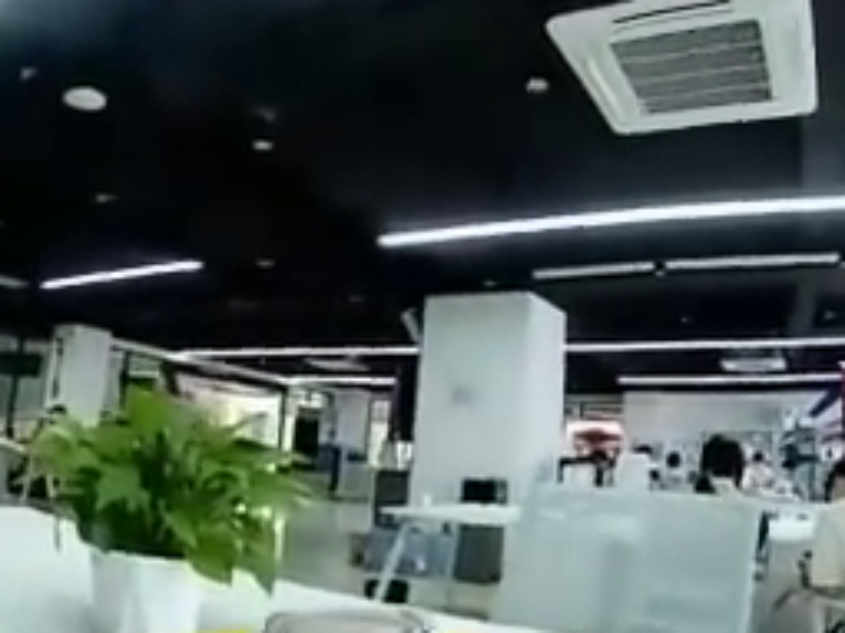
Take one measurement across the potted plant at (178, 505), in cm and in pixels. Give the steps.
True size ≈ 24.6 cm
Opposite edges: (130, 393), (210, 578)
Apparent size = √((210 − 130)² + (578 − 393)²) = 202 px
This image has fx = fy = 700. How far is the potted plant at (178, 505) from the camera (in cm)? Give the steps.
Distance from the camera = focal length × true size ÷ apparent size = 700 × 24.6 ÷ 202 = 85.2 cm
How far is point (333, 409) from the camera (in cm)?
521.2
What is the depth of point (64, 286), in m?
5.32
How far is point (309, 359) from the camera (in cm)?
531.4
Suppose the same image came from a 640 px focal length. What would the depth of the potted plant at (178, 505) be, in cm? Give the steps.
Distance from the camera = focal length × true size ÷ apparent size = 640 × 24.6 ÷ 202 = 77.9 cm
